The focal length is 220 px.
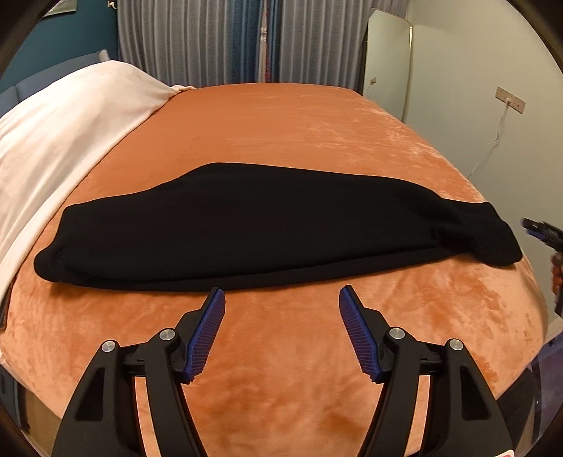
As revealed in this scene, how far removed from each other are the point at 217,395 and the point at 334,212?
0.272 m

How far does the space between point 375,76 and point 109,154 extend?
2619 millimetres

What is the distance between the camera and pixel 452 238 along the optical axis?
277mm

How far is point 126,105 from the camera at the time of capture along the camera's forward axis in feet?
1.950

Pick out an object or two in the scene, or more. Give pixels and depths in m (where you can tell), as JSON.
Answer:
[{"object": "white blanket", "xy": [67, 130]}, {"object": "orange bed cover", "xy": [282, 120], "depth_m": 0.626}]

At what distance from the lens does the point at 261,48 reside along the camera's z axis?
1333 mm

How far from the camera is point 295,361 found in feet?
0.587

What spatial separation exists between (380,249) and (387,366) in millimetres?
232

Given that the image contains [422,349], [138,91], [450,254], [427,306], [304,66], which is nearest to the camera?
[422,349]

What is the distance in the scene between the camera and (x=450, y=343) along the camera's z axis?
0.061 m

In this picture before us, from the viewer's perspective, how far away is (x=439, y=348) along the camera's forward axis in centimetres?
6.6

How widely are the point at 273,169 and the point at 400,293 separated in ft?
0.915

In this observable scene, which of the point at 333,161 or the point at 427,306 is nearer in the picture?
the point at 427,306

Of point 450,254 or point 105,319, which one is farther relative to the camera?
point 450,254

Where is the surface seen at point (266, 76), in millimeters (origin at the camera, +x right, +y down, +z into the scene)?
(-141, -1380, 1531)

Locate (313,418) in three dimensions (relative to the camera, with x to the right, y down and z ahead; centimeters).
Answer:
(2.7, 16.0, 13.9)

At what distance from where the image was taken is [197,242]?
10.39 inches

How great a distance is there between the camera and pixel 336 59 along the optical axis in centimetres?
140.6
